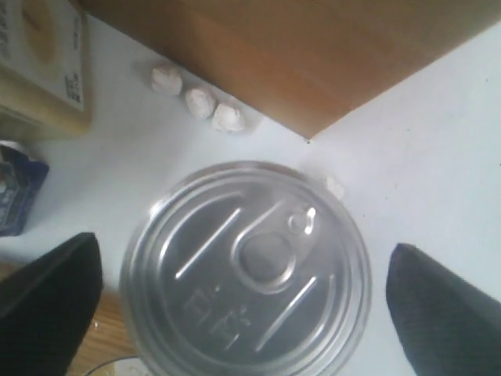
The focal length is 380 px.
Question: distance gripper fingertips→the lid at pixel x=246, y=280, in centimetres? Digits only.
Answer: 0.3

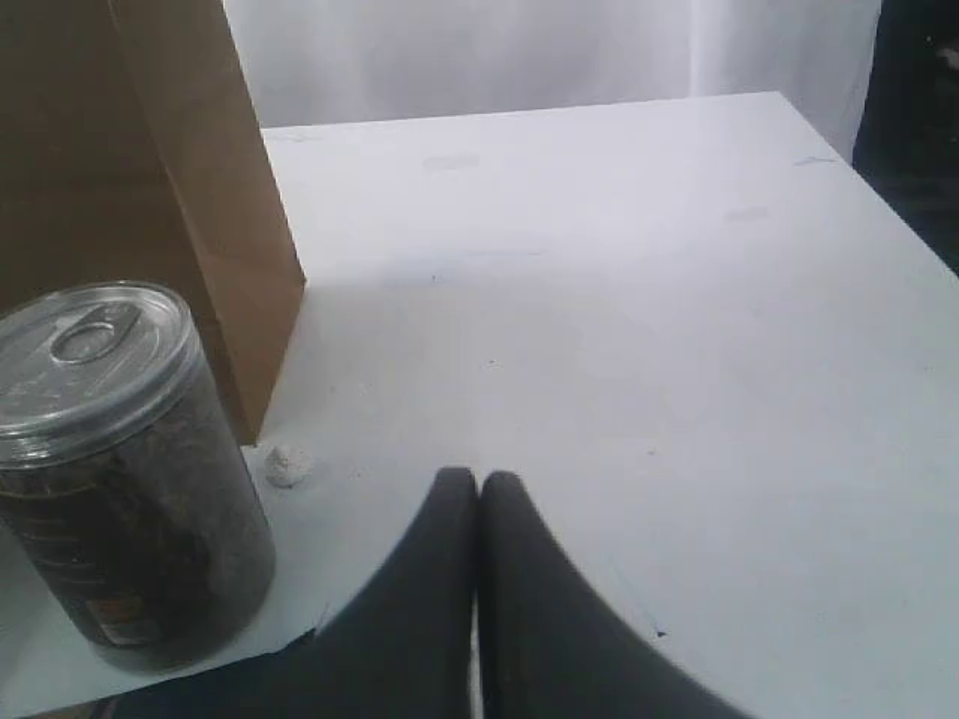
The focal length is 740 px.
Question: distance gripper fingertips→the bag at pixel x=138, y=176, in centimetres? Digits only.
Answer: 22.7

